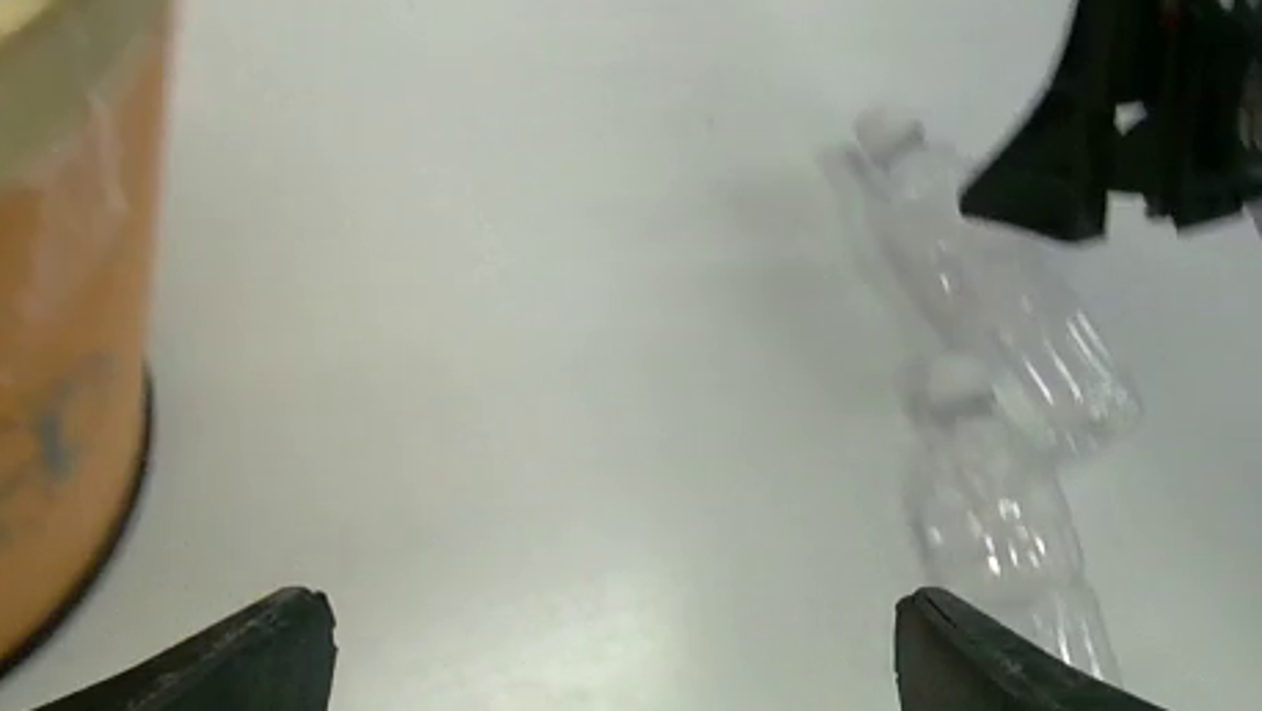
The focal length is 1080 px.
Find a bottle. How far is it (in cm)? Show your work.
Location: (982, 287)
Edge pixels: (857, 136), (1107, 441)
Span in pixels = sqrt((1107 - 857)^2 + (441 - 136)^2) = 394 px
Physical span ≈ 20.7 cm
Depth = focal length * physical span / span in pixels = 1080 * 20.7 / 394 = 56.7 cm
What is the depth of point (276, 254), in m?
0.420
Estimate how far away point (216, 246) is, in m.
0.410
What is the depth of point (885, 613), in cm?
49.1
